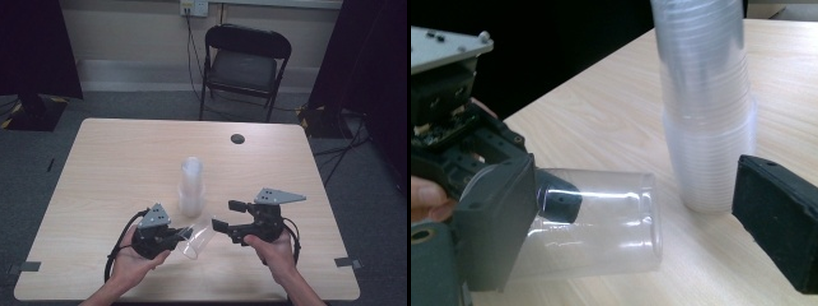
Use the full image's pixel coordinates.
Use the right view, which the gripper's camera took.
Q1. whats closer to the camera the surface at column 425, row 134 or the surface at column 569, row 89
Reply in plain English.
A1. The surface at column 425, row 134, by the look of it.

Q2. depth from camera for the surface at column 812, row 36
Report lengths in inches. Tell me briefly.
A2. Around 16.3 inches.

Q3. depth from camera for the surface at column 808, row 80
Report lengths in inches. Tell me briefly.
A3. About 13.6 inches.

